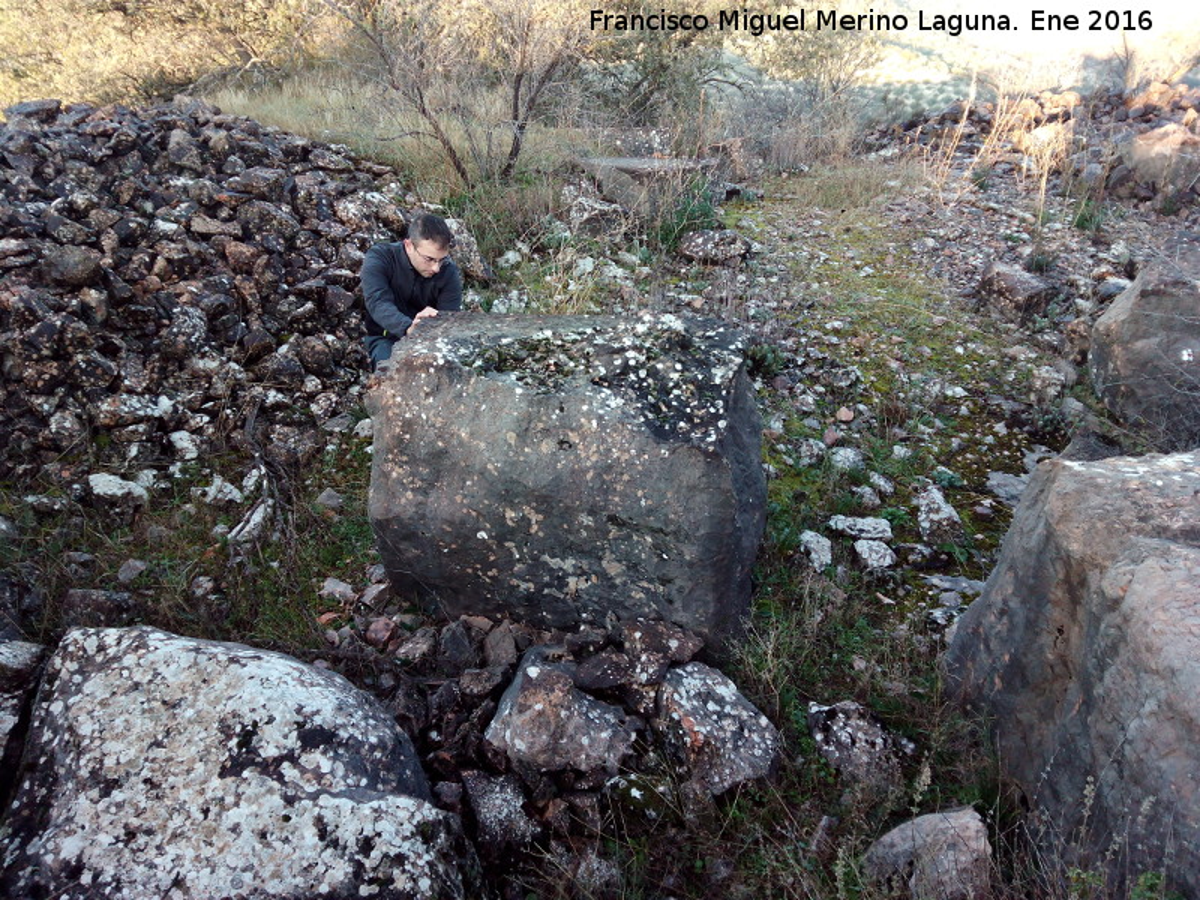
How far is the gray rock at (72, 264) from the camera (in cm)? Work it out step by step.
Endpoints: (42, 266), (102, 266)
Real size ≈ 32.0 cm
Apparent size = 102 − 42 = 60 px
Focal length ≈ 730 px
Depth = focal length × real size ÷ apparent size = 730 × 32.0 ÷ 60 = 389.3 cm
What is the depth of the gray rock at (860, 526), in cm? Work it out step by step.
Endpoints: (827, 524), (891, 530)
Real size ≈ 29.9 cm
Apparent size = √((891 − 827)² + (530 − 524)²) = 64 px
Depth = focal length × real size ÷ apparent size = 730 × 29.9 ÷ 64 = 341.0 cm
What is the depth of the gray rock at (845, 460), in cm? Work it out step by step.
Endpoints: (829, 458), (863, 458)
Real size ≈ 17.9 cm
Apparent size = 863 − 829 = 34 px
Depth = focal length × real size ÷ apparent size = 730 × 17.9 ÷ 34 = 384.3 cm
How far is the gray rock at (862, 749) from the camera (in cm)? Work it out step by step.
Endpoints: (808, 706), (900, 781)
Real size ≈ 39.7 cm
Apparent size = √((900 − 808)² + (781 − 706)²) = 119 px
Depth = focal length × real size ÷ apparent size = 730 × 39.7 ÷ 119 = 243.5 cm
